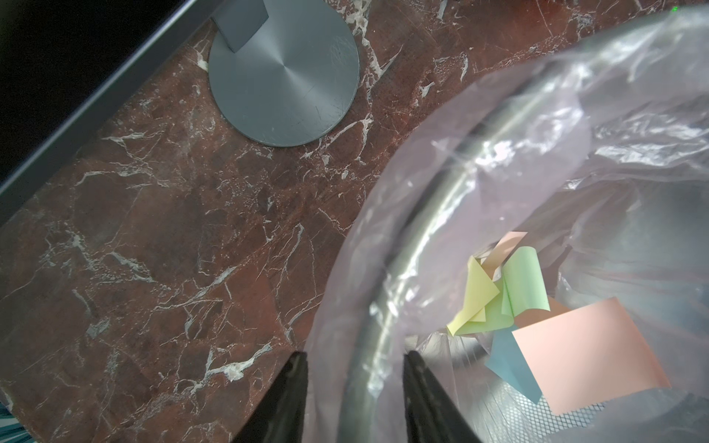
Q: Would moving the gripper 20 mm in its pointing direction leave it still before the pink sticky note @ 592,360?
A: yes
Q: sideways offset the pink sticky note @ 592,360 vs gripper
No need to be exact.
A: right: 164 mm
